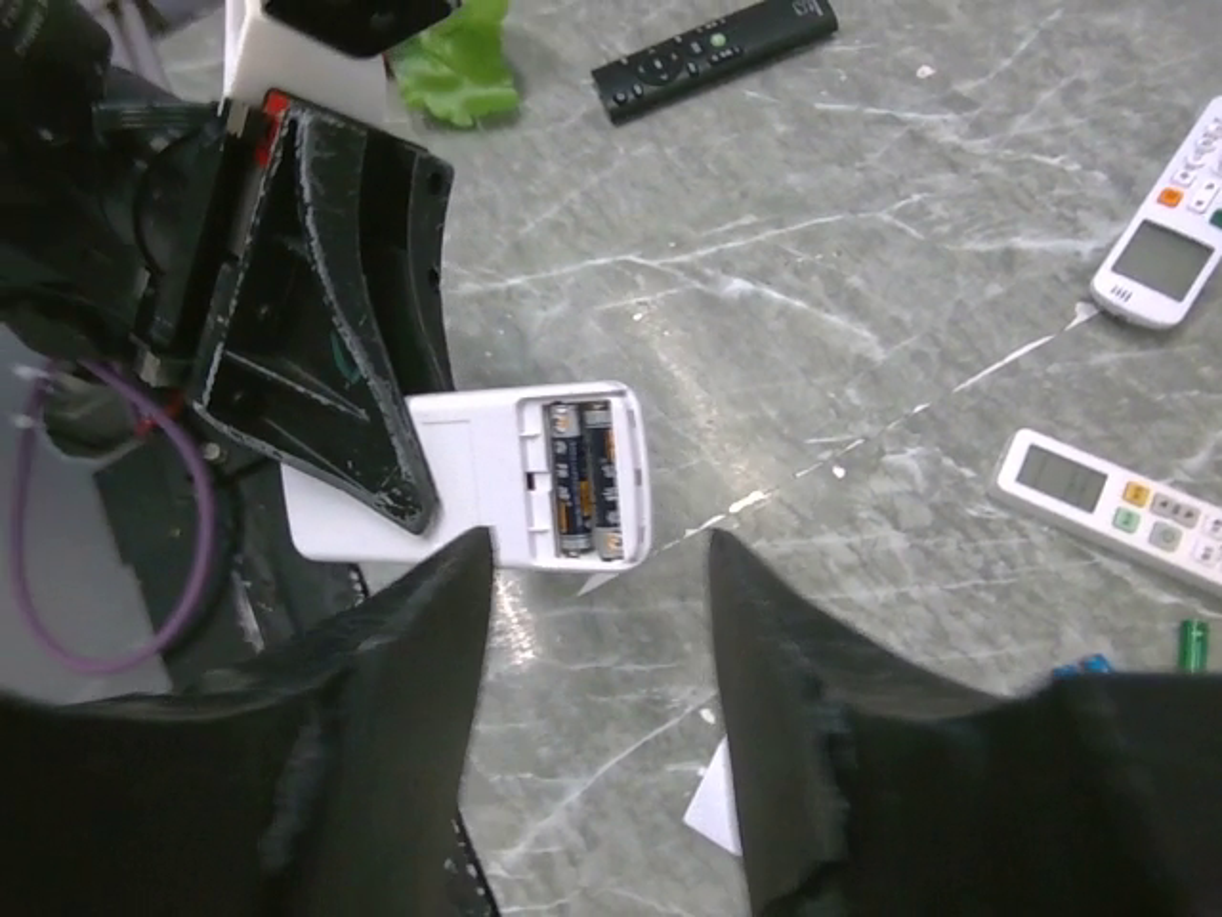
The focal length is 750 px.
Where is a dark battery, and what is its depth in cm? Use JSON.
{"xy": [596, 411], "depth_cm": 20.9}
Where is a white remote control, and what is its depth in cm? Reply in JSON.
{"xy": [1156, 272], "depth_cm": 38.3}
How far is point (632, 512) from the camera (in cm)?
20.8
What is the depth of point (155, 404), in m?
0.439
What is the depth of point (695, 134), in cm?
46.3
